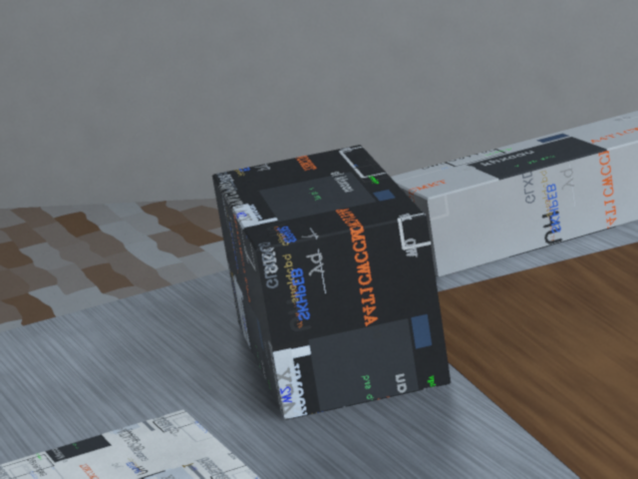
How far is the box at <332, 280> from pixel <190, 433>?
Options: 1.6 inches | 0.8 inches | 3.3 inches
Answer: 3.3 inches
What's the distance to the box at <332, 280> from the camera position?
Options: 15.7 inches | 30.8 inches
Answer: 30.8 inches
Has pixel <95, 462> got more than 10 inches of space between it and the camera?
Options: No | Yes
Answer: Yes
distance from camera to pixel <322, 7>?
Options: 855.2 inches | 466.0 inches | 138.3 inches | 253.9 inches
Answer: 138.3 inches
